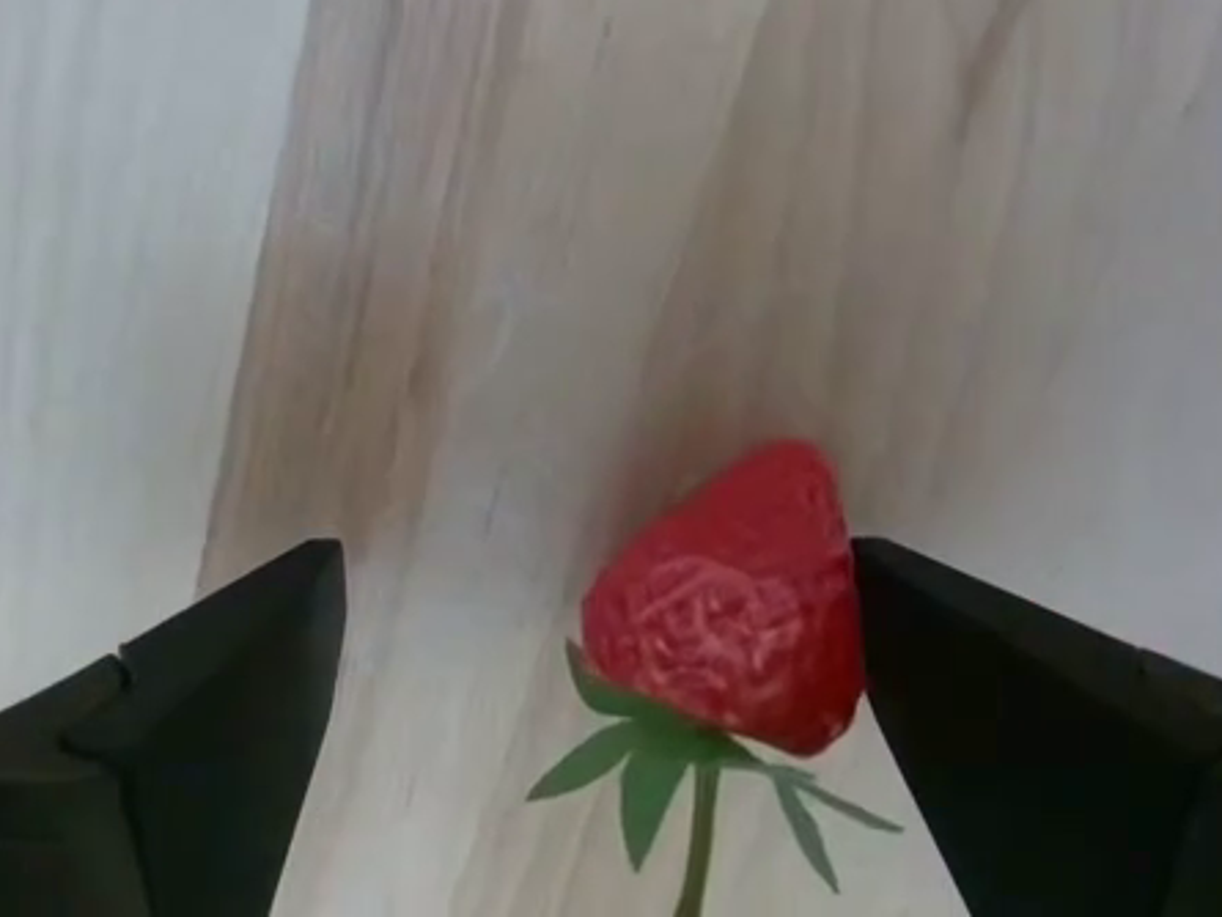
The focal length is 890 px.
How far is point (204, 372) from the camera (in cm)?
10.8
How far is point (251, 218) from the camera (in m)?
0.102
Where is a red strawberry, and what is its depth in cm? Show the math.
Position in the image: (731, 605)
Endpoints: (632, 538), (859, 620)
Size in pixels = √((859 − 632)² + (620 − 538)²) = 241 px
True size ≈ 2.5 cm
Distance from the camera = focal length × true size ÷ size in pixels = 890 × 2.5 ÷ 241 = 9.2 cm
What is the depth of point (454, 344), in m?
0.106
